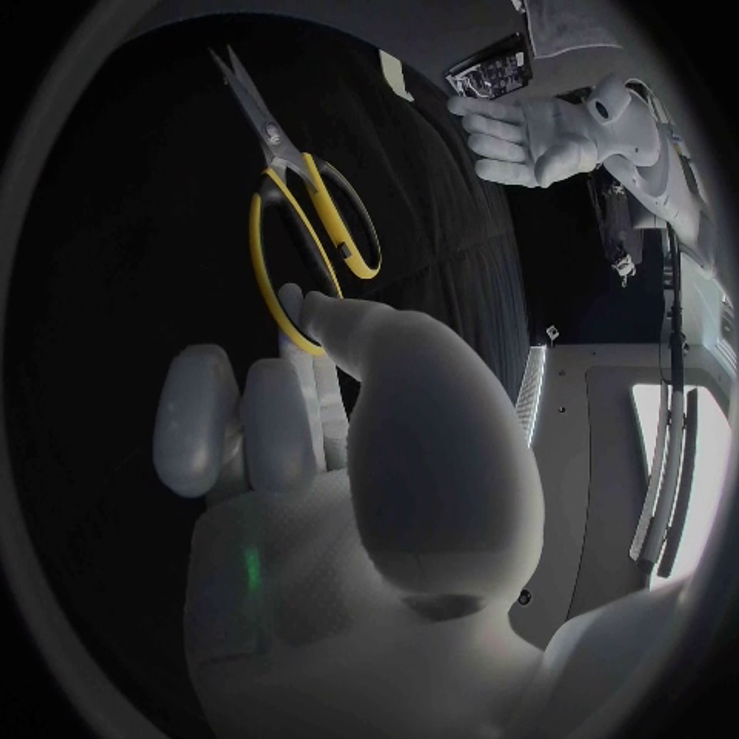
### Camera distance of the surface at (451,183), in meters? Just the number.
0.856

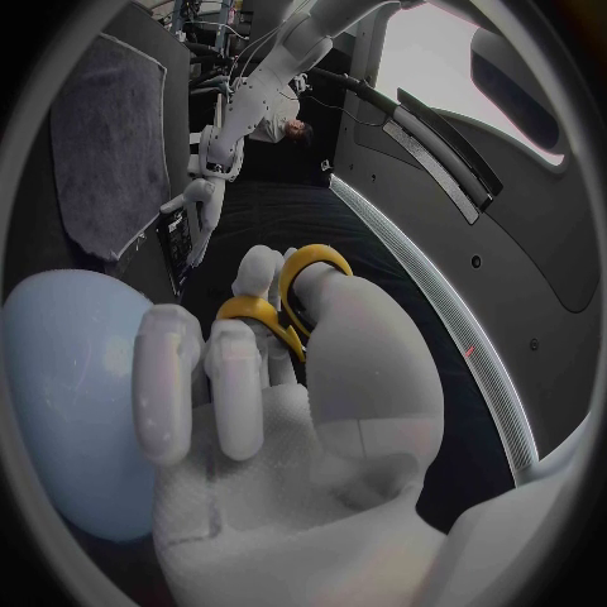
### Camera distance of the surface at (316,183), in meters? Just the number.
2.640

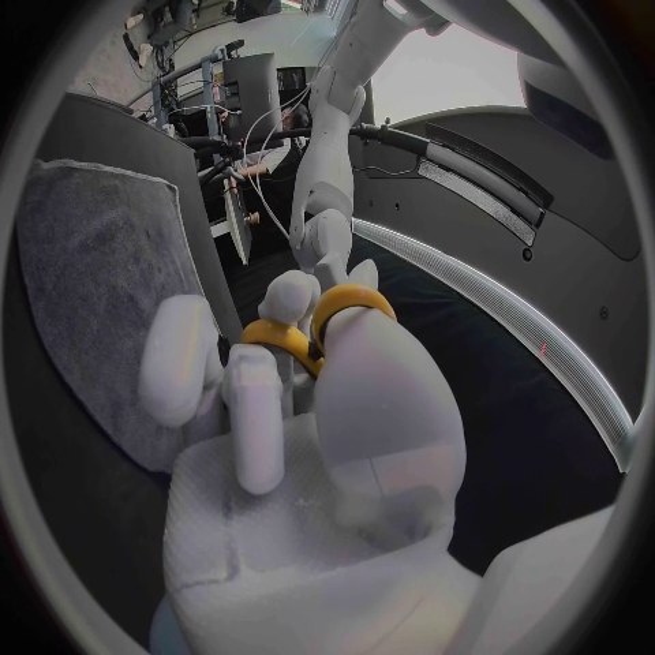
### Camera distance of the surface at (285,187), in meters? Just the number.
2.317

